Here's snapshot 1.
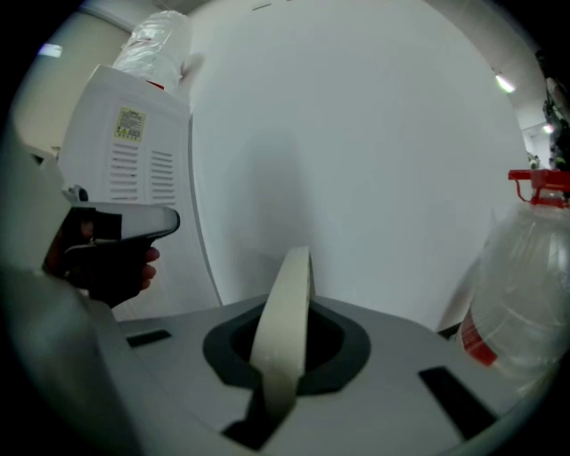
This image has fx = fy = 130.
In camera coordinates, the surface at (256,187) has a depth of 25.0 cm.
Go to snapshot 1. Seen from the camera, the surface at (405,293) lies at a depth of 21.1 cm.
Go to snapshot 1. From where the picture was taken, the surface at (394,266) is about 21.1 cm away.
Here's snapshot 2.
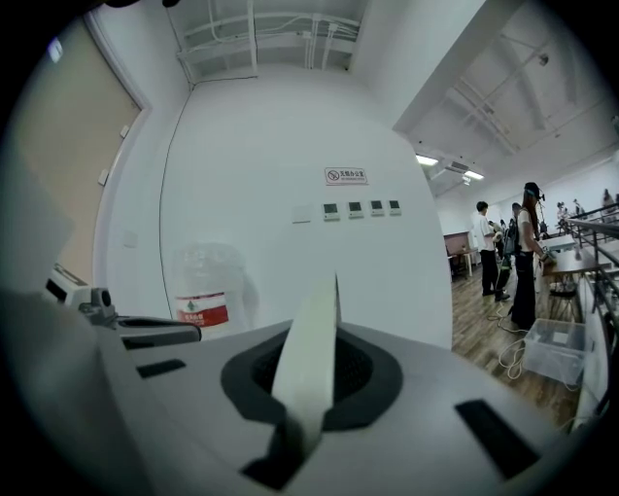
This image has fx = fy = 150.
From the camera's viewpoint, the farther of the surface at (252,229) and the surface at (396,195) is the surface at (396,195).
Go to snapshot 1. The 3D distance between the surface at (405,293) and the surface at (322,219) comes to 24.2 cm.
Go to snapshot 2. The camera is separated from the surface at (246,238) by 65.9 cm.
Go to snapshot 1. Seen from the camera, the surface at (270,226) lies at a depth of 25.5 cm.
